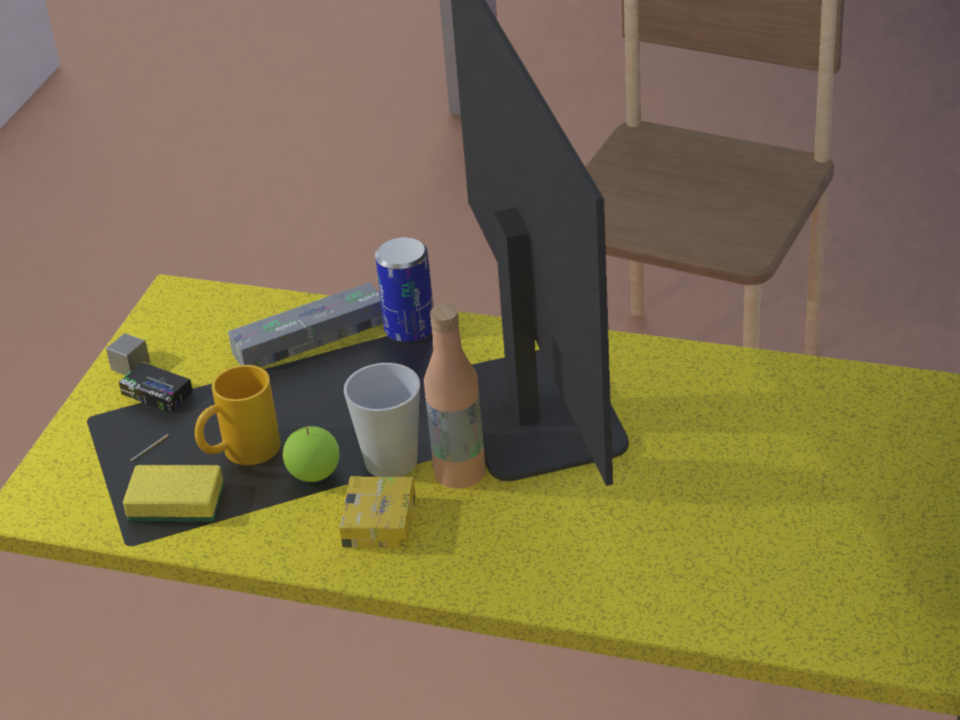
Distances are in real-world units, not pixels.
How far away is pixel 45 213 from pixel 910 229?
199.5 centimetres

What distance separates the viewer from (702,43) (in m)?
3.44

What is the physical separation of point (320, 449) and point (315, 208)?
2238 mm

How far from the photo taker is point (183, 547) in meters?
2.09

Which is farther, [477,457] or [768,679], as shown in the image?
[477,457]

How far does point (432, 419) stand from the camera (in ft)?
6.84

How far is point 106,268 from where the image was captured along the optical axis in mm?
4169

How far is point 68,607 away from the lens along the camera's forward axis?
10.899ft

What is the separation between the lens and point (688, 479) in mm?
2119

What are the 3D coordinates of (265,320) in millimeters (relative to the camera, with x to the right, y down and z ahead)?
(-273, -50, 2355)

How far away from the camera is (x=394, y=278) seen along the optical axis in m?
2.29

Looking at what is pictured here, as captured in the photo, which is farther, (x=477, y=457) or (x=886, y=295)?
(x=886, y=295)

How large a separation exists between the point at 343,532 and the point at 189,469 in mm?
217

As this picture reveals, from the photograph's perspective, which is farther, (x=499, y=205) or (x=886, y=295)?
(x=886, y=295)

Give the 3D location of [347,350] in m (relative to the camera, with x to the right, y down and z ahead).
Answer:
(-0.168, -0.012, 2.355)

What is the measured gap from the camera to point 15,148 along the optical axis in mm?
4617

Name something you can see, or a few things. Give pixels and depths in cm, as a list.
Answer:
- box [378, 512]: 206.5 cm

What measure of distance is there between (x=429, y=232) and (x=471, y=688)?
1380 mm
